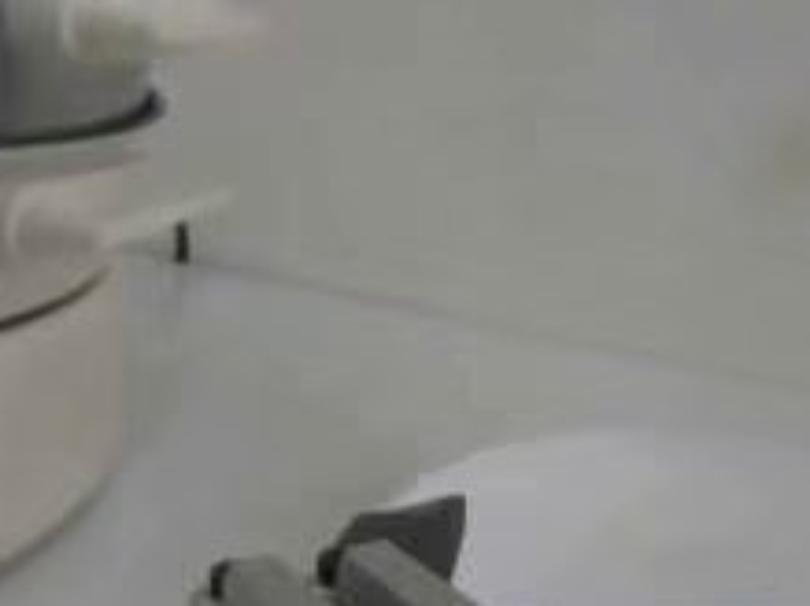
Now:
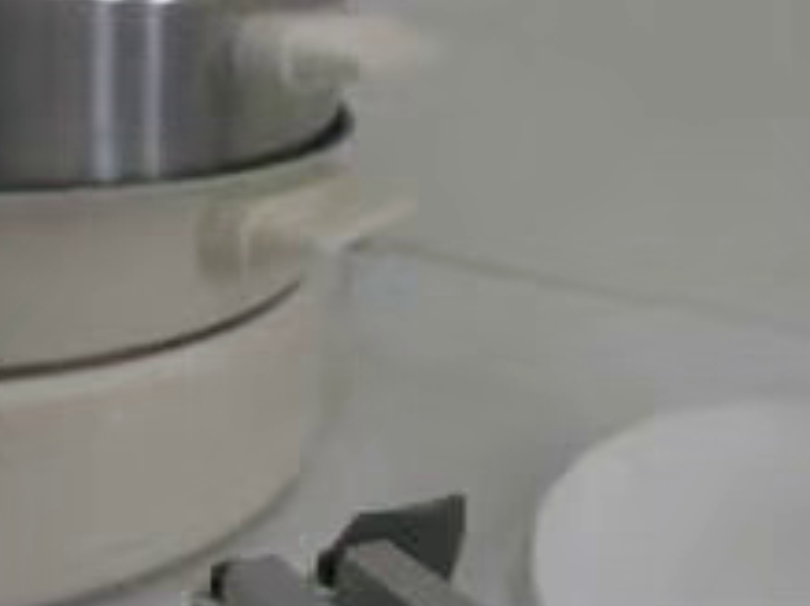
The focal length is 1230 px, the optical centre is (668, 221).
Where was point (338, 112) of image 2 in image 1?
[149, 90]
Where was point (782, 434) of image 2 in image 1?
[638, 469]
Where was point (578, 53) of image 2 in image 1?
[439, 66]
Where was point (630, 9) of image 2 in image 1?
[495, 21]
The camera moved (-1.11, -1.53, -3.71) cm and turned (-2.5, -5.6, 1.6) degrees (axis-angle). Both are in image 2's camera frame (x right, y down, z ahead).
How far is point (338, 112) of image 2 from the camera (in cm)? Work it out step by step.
Same point in image 1: (149, 90)
Lens distortion: small
With the camera's turn undone = (149, 90) rotated by (2.5, 5.6, -1.6) degrees = (279, 54)
Shift in x = 279 - 338 = -59 px
Pixels from centre = 279 - 668 = -389 px
Depth = (focal length * move right - pixels from centre * move ahead) / shift = (1230 * (-1.11) - (-389) * (-3.71)) / (-59) = (-1365.3 - 1443.19) / (-59) = -2808.49 / (-59) = 47.6 cm
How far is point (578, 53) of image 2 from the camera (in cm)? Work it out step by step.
Same point in image 1: (439, 66)
Lens distortion: small
With the camera's turn undone = (439, 66) rotated by (2.5, 5.6, -1.6) degrees = (556, 18)
Shift in y = 18 - 53 = -35 px
Pixels from centre = 18 - 221 = -203 px
Depth = (focal length * move down - pixels from centre * move ahead) / shift = (1230 * (-1.53) - (-203) * (-3.71)) / (-35) = (-1881.9 - 753.13) / (-35) = -2635.03 / (-35) = 75.3 cm
